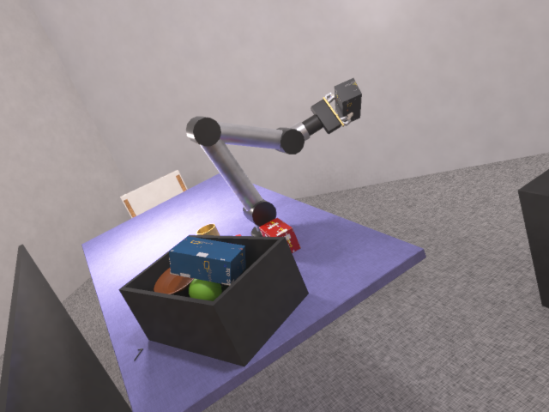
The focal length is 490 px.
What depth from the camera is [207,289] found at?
1219 millimetres

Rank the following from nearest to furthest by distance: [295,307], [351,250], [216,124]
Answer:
[295,307] < [351,250] < [216,124]

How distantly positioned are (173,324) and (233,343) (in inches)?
7.93

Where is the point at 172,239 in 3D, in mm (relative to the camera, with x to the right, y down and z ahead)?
(-403, 135, 1973)

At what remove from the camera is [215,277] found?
1200 mm

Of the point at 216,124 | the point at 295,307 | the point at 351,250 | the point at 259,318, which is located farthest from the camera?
the point at 216,124

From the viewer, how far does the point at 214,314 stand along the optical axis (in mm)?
1044

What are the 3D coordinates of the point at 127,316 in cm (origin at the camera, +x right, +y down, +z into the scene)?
(-44.8, 33.6, 152.3)

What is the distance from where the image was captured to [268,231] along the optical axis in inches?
59.27

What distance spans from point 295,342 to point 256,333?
0.304 ft

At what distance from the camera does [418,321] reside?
7.909ft

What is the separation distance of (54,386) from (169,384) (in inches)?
22.81

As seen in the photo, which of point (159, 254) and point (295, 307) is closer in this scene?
point (295, 307)

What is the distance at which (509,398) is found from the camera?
183.6 cm

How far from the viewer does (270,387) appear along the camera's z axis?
2.396 m

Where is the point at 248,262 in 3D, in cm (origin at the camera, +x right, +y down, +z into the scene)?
(-7.0, 15.0, 131.9)

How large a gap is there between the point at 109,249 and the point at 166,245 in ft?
1.207

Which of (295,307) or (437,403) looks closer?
(295,307)

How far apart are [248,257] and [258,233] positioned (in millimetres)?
319

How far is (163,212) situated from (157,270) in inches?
40.50

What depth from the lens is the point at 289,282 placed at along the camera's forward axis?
1198 mm

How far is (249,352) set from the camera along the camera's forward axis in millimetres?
1096
